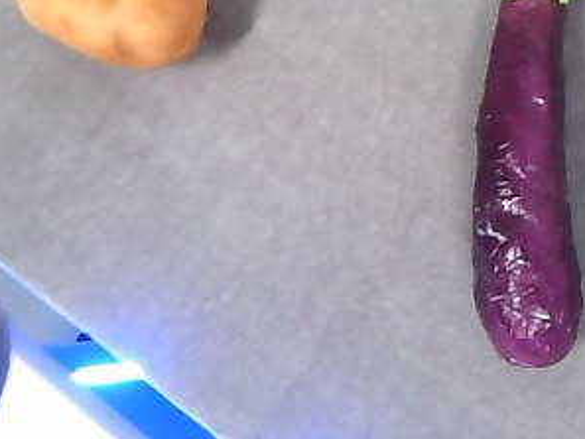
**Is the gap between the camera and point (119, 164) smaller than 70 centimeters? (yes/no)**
Yes.

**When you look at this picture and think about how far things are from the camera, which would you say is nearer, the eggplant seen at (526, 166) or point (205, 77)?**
The closer one is the eggplant seen at (526, 166).

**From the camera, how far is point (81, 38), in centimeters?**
Roughly 38.1 centimeters.

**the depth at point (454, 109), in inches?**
14.9 inches or so.

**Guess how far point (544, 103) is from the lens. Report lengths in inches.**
Around 13.4 inches.

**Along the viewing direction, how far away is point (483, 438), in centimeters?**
I'd say 9.2 centimeters.

